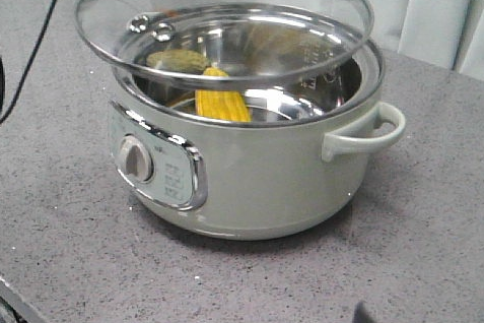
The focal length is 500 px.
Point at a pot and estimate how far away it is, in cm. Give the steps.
Position in the image: (268, 176)
Edges: (112, 128), (398, 110)
Apparent size = sqrt((398 - 112)^2 + (128 - 110)^2) = 287 px
Actual size ≈ 23.4 cm
Distance from the camera = focal length * actual size / apparent size = 500 * 23.4 / 287 = 40.8 cm
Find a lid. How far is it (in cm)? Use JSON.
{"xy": [268, 39], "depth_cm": 52.2}
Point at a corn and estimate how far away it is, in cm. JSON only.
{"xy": [221, 105], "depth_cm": 45.6}
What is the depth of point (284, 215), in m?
0.416
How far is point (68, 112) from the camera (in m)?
0.624
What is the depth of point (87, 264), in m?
0.440
